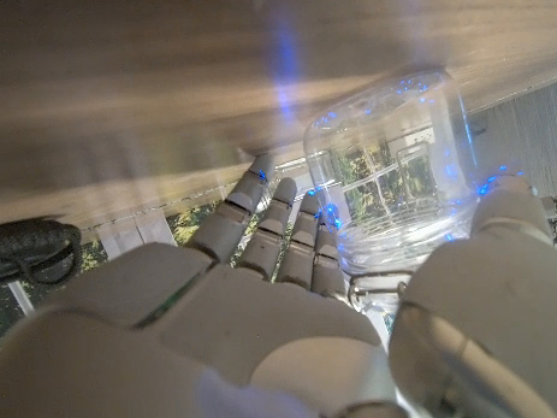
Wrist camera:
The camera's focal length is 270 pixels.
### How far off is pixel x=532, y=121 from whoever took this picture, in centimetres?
The camera is 124.2 centimetres from pixel x=532, y=121.

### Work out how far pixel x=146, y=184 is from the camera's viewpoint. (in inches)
6.3 inches or so.

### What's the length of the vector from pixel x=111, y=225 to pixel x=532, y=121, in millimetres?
I'd say 1831 millimetres.

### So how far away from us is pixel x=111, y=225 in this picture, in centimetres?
It's 33.6 centimetres away.

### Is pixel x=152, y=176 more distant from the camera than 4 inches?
yes

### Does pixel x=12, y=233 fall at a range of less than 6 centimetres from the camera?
no

